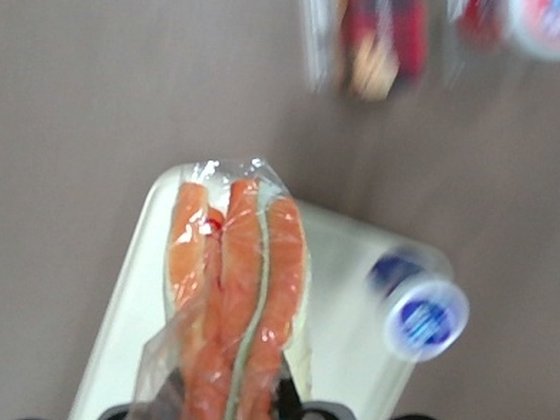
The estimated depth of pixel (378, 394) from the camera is 51 cm.
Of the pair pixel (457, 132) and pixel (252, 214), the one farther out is pixel (457, 132).
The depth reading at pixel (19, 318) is 48 cm.
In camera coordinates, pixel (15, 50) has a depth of 41 cm.
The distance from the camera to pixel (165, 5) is 41 cm.
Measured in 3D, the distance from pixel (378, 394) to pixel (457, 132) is 25 cm.
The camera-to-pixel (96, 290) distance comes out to 47 cm.
